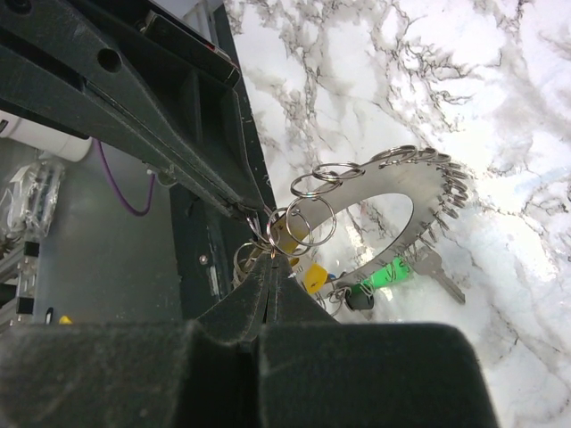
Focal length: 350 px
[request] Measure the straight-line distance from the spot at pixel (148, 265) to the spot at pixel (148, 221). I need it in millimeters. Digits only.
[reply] 69
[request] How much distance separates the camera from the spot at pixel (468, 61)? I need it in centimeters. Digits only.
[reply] 32.1
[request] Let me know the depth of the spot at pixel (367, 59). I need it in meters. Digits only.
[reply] 0.386
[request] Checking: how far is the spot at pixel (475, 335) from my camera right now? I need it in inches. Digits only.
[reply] 10.2
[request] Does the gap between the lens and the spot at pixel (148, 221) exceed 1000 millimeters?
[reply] no
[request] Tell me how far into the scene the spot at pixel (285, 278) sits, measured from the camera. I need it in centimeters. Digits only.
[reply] 11.1
